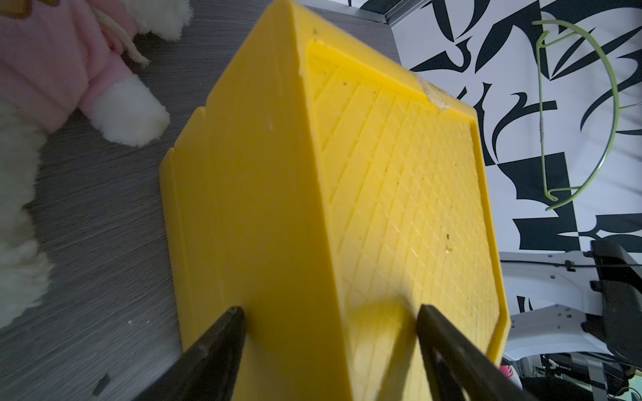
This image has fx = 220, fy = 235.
How far is it from the fingertips to the yellow box near column 326, row 205? Roughly is fine.
approx. 0.06 meters
The white plush toy near column 65, row 71 — how much sideways and how much up or down to line up? Roughly is fine.
left 0.16 meters / up 0.09 meters
How far forward until the jaws are level with the white plush toy near column 65, row 71? Roughly is fine.
approx. 0.09 meters
